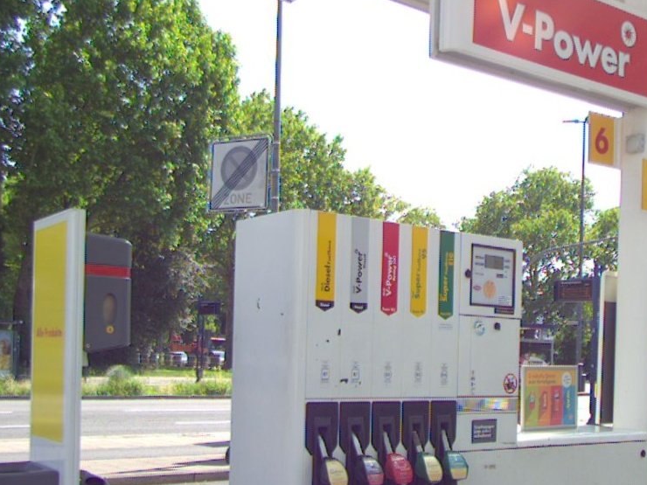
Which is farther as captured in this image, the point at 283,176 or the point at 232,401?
the point at 283,176

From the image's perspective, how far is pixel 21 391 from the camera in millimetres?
2973

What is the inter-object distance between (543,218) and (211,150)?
64.3m

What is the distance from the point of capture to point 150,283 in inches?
1783

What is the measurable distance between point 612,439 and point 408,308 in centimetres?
157

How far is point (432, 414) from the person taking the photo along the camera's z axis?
3.63 m

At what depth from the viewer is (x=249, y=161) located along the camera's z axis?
12.6 metres

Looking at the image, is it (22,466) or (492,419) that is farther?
(22,466)

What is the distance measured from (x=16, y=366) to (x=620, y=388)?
134 inches

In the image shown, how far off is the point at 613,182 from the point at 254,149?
7.96 m

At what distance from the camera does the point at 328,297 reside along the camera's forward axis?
3364mm

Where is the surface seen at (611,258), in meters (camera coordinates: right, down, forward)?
(1.69, 0.09, 5.06)

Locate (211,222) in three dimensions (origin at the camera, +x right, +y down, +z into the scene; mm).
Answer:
(-8945, -1477, 69852)

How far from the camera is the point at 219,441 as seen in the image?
3504 mm

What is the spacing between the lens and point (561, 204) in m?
73.6

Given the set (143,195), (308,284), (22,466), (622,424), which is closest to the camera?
(308,284)

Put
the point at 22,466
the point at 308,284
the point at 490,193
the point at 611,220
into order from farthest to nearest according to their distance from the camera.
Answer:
the point at 490,193 > the point at 22,466 > the point at 611,220 > the point at 308,284

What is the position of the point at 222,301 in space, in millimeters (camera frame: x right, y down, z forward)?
(-417, 237, 3593)

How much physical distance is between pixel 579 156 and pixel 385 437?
2513mm

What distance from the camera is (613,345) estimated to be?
16.4 feet

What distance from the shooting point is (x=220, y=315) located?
3.45 metres

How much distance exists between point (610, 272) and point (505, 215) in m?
73.5

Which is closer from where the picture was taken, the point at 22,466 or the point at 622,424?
the point at 622,424
